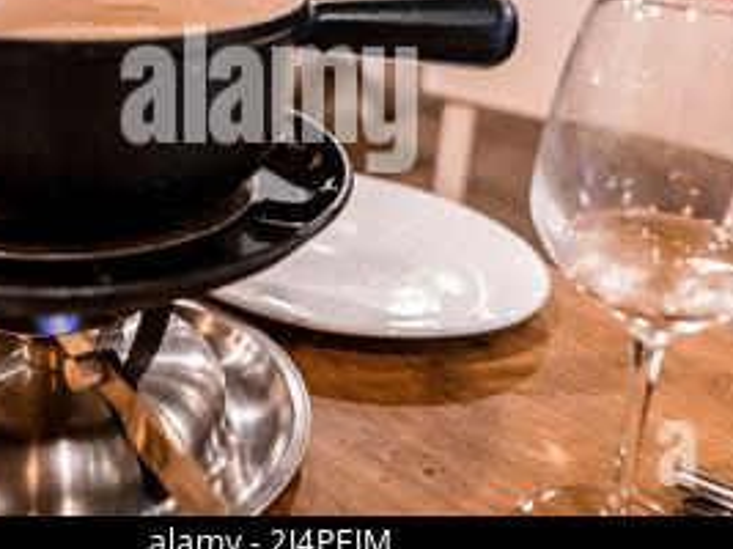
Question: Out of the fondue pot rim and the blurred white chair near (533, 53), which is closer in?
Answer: fondue pot rim

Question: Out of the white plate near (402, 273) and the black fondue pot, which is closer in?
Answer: black fondue pot

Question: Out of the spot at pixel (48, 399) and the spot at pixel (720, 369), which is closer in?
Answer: spot at pixel (48, 399)

